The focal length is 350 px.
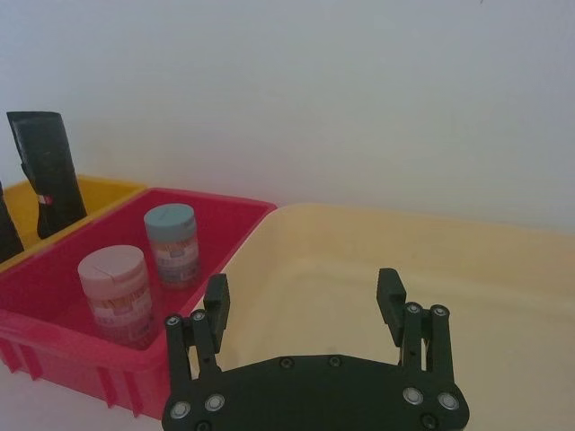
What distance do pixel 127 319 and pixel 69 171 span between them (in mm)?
223

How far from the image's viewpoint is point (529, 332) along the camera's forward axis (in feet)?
1.057

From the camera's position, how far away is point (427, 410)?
0.099m

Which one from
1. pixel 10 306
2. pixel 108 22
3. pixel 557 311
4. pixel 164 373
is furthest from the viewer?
pixel 108 22

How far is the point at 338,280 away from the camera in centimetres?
39.0

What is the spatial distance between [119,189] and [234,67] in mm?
218

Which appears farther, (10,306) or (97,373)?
(10,306)

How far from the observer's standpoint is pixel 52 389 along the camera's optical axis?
271 mm

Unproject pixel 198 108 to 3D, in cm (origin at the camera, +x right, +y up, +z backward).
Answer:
(-11.1, 13.1, -42.8)

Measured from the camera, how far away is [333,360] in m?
0.116

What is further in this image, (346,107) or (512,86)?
(346,107)

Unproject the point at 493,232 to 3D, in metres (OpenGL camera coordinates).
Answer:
(0.203, -0.017, -0.347)

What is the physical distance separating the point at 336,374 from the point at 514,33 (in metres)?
0.327

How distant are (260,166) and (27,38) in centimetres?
34.7

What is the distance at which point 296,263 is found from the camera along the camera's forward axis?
1.340ft

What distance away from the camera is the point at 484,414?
25.7cm

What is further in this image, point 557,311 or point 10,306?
point 557,311

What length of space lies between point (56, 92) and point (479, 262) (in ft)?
1.870

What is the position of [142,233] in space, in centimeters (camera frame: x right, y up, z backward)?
(-17.8, -2.2, -42.6)

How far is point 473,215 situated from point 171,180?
0.381 meters

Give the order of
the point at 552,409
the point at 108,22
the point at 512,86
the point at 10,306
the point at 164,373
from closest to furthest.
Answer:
1. the point at 164,373
2. the point at 552,409
3. the point at 10,306
4. the point at 512,86
5. the point at 108,22

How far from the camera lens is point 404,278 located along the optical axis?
0.385 metres

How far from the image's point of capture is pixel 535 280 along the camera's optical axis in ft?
1.147
